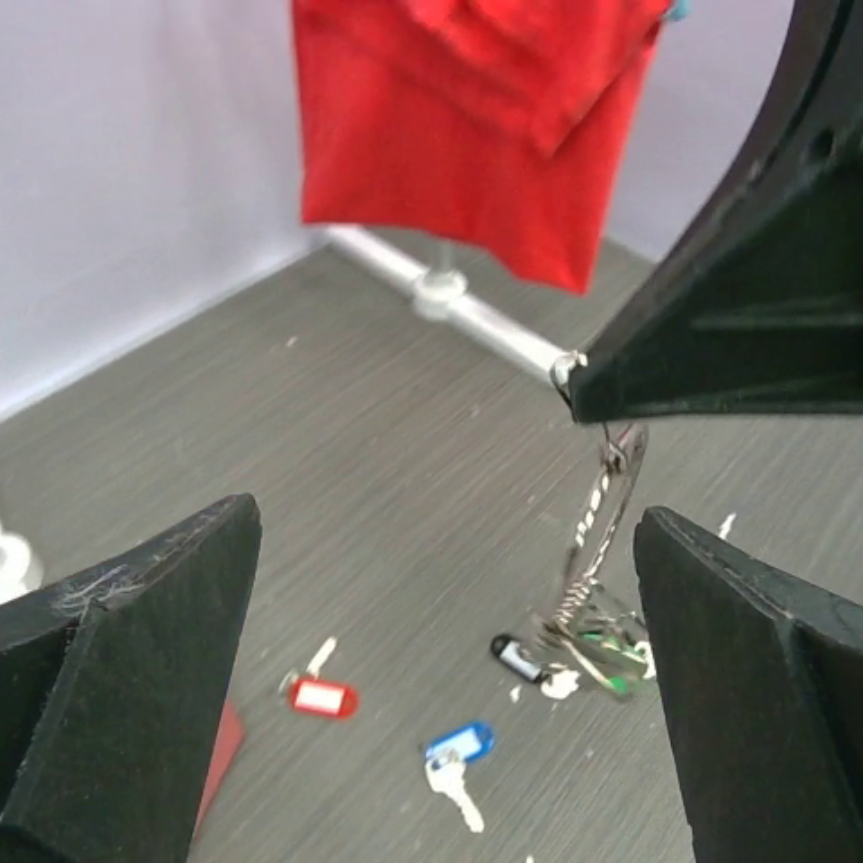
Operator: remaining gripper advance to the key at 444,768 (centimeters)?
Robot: 4.2 centimeters.
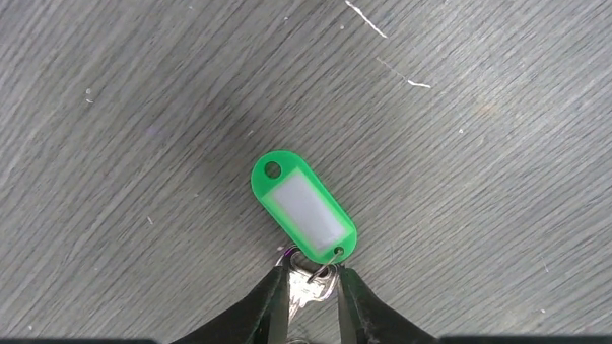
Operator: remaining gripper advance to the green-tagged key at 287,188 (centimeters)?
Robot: 2.1 centimeters.
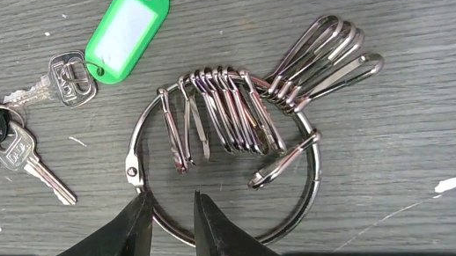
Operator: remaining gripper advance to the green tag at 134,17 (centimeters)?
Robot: 5.4 centimeters.
